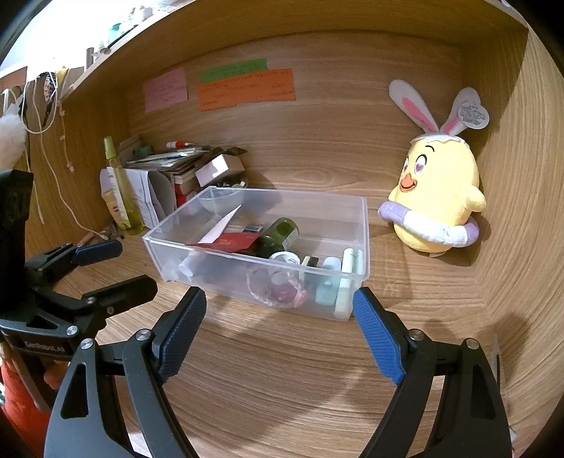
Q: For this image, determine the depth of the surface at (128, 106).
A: About 16.7 inches.
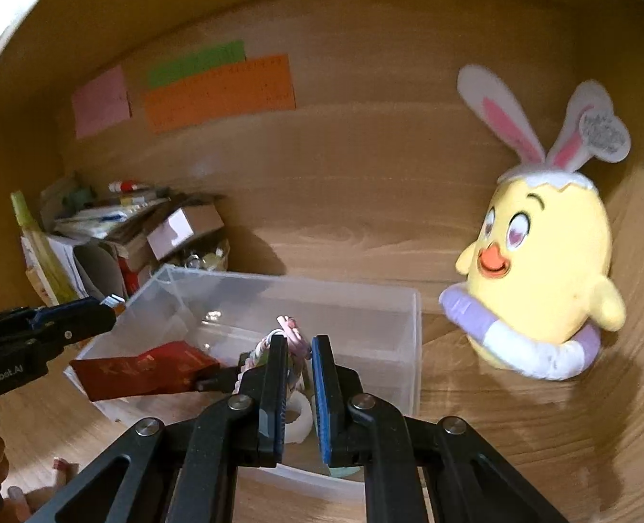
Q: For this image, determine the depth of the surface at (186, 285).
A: About 11.4 inches.
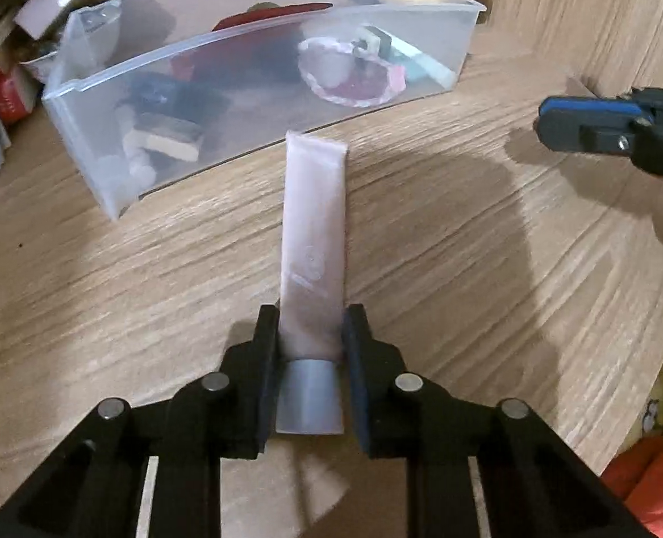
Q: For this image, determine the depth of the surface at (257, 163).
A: About 7.0 inches.
